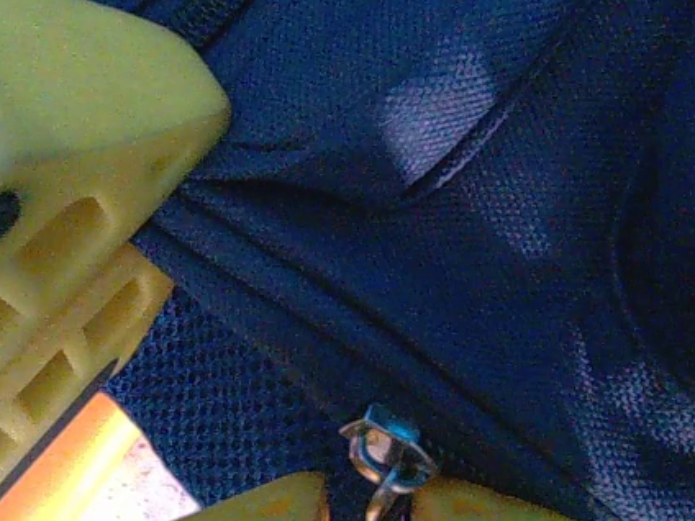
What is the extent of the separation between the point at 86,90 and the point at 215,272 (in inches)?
1.15

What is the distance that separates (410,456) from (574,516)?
21 millimetres

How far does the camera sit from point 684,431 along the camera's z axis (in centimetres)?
8.3

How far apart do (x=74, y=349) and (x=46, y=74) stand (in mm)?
35

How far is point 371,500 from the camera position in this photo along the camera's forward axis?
0.087 m

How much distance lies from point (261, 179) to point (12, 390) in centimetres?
3.9

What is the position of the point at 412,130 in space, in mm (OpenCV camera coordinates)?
(8, -17, 82)

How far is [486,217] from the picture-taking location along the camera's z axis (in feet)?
0.285

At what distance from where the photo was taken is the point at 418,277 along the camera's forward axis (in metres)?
0.087

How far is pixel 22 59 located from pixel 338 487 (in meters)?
0.069

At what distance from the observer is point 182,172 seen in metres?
0.081

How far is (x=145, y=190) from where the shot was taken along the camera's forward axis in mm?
74

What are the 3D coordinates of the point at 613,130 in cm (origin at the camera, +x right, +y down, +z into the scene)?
(3.6, -1.7, 8.5)

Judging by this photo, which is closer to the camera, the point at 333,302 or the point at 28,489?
the point at 333,302

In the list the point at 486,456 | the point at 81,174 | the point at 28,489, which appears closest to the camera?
the point at 81,174

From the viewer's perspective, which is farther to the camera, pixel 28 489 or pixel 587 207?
pixel 28 489

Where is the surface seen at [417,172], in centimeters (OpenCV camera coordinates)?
(0.9, -1.2, 8.5)

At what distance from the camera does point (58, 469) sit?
0.205 meters

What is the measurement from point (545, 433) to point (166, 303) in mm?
63

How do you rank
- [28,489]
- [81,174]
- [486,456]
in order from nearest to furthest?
[81,174] < [486,456] < [28,489]

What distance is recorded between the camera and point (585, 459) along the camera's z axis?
82mm

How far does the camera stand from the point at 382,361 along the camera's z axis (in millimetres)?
83

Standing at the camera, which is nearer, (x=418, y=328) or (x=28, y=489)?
(x=418, y=328)
